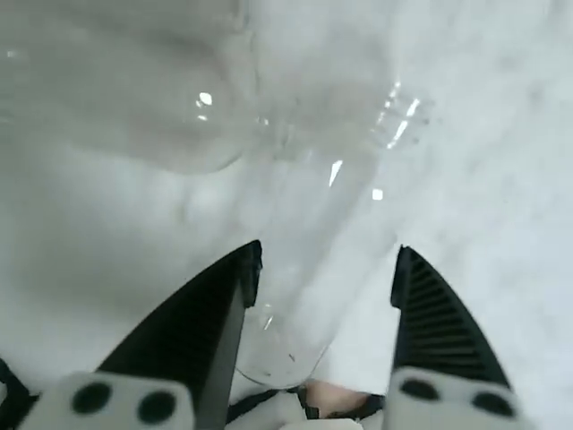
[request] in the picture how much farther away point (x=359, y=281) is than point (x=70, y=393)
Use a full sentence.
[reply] The offset in depth of point (x=359, y=281) relative to point (x=70, y=393) is 107 millimetres.
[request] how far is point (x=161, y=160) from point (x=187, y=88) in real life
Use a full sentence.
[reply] The vector from point (x=187, y=88) to point (x=161, y=160) has a length of 31 millimetres.
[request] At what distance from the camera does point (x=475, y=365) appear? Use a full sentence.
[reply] The range from the camera to point (x=475, y=365) is 84 millimetres.
